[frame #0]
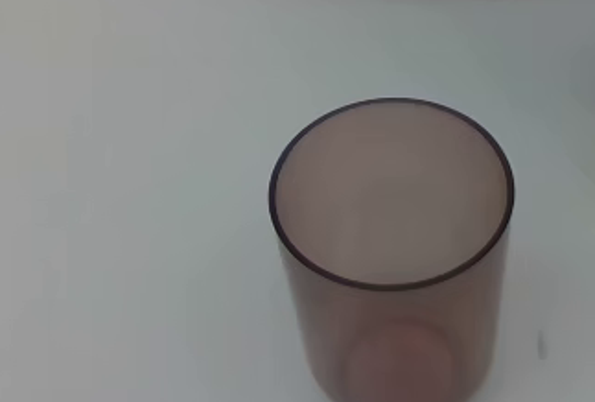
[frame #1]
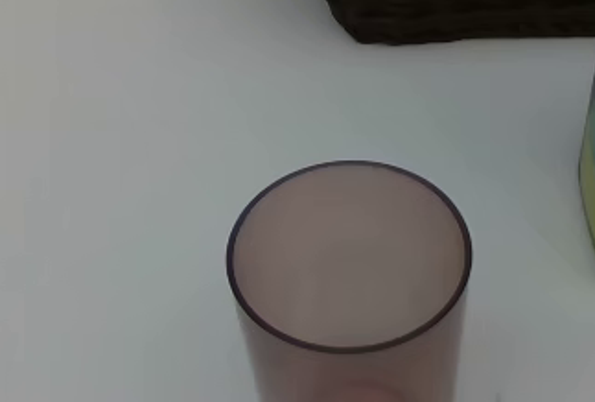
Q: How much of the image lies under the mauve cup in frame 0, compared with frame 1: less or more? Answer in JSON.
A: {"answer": "more"}
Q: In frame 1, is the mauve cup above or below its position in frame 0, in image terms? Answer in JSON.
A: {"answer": "below"}
